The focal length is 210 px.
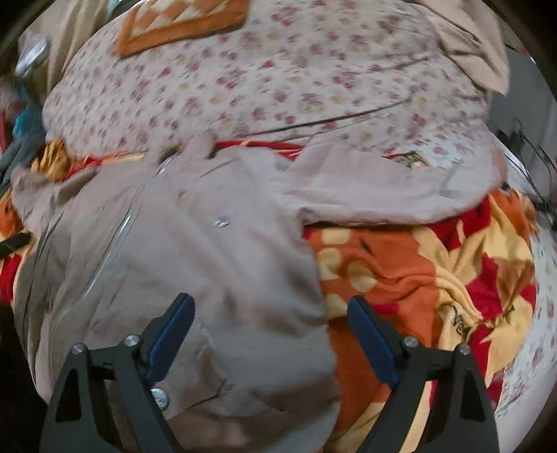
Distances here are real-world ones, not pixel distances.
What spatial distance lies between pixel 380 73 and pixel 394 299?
1.641 feet

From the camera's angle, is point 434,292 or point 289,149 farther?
point 289,149

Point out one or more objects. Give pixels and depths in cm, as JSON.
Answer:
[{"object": "orange blanket", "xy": [418, 279], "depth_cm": 17.1}, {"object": "beige jacket", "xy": [216, 265], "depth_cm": 18.6}, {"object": "floral bedding", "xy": [279, 77], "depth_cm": 37.4}]

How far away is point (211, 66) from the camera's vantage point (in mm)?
373

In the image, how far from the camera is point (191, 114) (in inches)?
15.90

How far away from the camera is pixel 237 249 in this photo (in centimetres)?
19.5

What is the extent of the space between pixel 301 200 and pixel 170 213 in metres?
0.16

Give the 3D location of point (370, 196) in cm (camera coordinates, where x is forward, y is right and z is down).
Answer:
(25.2, 13.1, -5.4)

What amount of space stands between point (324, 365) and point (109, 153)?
0.68 metres

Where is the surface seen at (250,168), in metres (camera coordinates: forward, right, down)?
(0.287, -0.026, -0.097)

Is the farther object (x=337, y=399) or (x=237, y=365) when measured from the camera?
(x=237, y=365)

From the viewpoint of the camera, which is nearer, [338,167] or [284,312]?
[284,312]

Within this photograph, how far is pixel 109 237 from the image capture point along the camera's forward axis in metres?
0.21

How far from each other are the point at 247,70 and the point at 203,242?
0.42m

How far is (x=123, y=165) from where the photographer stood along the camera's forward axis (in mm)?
356

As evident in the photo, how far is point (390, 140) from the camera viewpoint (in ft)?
1.26

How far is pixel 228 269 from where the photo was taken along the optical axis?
0.18m

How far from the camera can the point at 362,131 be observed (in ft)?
1.27
